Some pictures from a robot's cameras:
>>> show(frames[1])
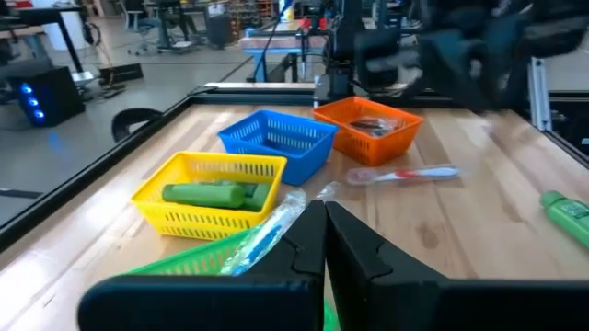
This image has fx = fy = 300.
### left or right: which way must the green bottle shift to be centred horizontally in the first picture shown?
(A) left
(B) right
(A)

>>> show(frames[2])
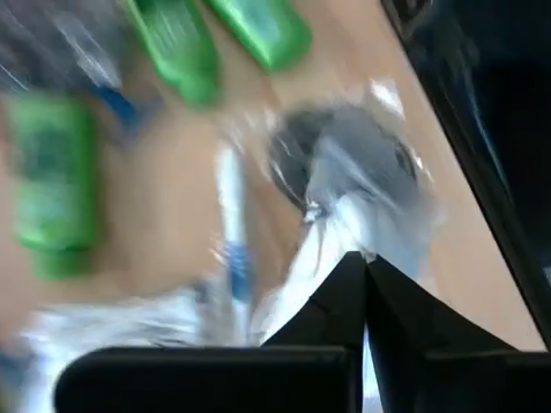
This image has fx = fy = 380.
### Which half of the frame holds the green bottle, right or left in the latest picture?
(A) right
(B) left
(B)

